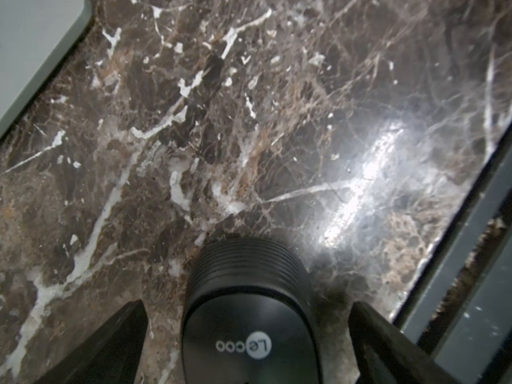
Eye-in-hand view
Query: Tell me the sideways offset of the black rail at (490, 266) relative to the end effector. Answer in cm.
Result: The arm's lateral step to align the jaws with the black rail at (490, 266) is 10.9cm right.
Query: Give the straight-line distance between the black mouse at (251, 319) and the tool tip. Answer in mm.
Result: The Euclidean distance from the gripper fingertips to the black mouse at (251, 319) is 18mm.
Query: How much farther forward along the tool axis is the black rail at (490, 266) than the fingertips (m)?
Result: The black rail at (490, 266) lies ahead of the gripper tips, along the gripper axis, by 0.009m.
